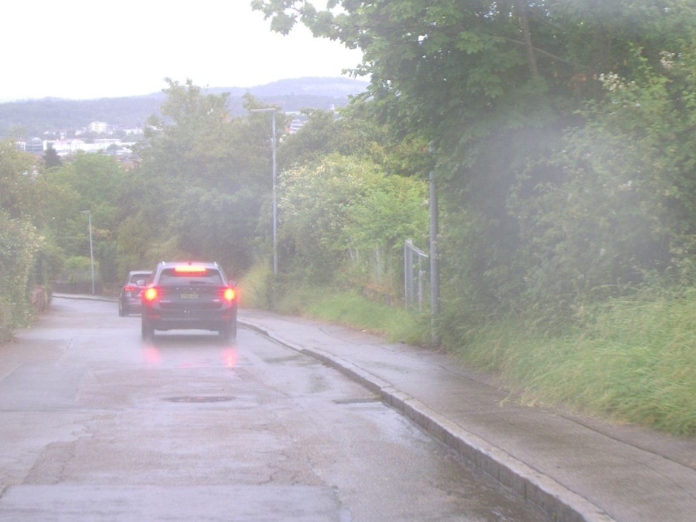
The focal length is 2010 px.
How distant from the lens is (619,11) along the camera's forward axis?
69.6 ft

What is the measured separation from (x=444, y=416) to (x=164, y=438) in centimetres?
231

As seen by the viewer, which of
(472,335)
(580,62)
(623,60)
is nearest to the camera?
(623,60)

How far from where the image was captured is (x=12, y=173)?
37190 mm

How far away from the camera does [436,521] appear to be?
1117 centimetres

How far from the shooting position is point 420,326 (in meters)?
31.8

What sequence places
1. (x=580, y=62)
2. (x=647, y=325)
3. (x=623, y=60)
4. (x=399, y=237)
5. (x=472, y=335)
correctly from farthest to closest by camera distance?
(x=399, y=237)
(x=472, y=335)
(x=580, y=62)
(x=623, y=60)
(x=647, y=325)

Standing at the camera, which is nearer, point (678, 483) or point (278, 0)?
point (678, 483)

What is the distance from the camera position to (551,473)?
1229cm

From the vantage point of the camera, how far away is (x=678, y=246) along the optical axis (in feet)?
69.5

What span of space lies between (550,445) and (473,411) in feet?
10.4

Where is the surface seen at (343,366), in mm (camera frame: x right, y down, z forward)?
(-64, 1368, 26223)

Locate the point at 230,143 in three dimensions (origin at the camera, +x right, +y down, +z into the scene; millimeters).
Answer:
(-4624, -4632, 79122)

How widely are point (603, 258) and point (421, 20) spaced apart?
3.54m

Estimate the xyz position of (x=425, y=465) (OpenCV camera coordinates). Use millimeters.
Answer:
(550, 1438, 14188)

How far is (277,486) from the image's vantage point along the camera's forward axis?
13.0 metres

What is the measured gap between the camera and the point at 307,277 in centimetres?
5783

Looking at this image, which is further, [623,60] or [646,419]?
[623,60]

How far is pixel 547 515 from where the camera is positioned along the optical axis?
11.3 m

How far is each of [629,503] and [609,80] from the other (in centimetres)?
1323

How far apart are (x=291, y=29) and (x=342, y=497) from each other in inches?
451

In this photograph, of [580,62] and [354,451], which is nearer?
[354,451]

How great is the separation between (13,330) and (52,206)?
3.37 meters
